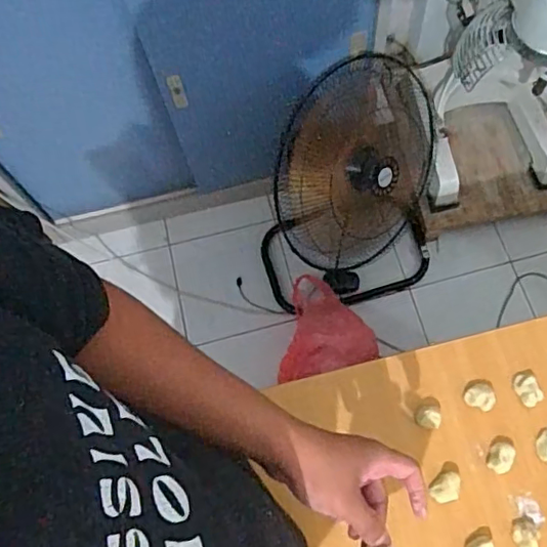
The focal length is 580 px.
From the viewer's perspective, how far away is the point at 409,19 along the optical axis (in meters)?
1.783

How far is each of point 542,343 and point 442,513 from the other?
0.822ft

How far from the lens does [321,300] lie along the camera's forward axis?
149.9 cm

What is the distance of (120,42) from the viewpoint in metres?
1.144

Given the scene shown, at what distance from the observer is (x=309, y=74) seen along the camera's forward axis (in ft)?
4.165

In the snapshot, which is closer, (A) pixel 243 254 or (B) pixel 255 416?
(B) pixel 255 416

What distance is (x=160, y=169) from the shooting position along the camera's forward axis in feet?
4.996

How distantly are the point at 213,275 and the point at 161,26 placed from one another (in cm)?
69.8

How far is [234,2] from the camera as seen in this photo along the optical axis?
1093 millimetres

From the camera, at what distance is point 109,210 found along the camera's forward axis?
5.259 feet

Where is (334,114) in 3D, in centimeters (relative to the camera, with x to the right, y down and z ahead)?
(14.5, -37.9, 134.4)

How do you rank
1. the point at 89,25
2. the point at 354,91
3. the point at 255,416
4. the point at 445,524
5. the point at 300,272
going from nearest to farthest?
the point at 255,416, the point at 445,524, the point at 89,25, the point at 354,91, the point at 300,272

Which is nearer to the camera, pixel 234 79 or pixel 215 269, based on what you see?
pixel 234 79

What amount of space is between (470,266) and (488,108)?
496 mm

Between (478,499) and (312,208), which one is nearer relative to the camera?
(478,499)

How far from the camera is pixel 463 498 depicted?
677 mm

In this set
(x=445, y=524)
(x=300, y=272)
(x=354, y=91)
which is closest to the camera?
(x=445, y=524)

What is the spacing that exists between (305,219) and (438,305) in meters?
0.456

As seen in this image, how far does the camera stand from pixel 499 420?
2.297 feet

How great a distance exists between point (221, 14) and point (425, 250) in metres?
0.862

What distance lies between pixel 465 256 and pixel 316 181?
1.626 ft

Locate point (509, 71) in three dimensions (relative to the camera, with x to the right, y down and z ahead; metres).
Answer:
(0.666, -0.572, 1.543)

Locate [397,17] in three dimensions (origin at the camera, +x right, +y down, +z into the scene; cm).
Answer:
(40.0, -82.5, 178.8)
